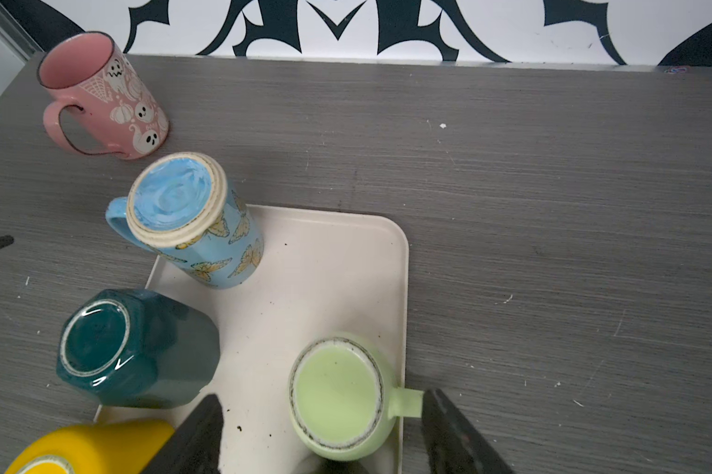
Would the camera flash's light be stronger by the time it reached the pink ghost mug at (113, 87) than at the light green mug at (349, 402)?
no
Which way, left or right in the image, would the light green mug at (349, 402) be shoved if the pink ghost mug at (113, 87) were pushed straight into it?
right
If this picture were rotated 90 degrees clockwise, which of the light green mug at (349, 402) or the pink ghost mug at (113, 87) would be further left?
the light green mug
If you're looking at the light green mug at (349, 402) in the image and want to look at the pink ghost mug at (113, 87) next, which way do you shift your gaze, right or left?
left
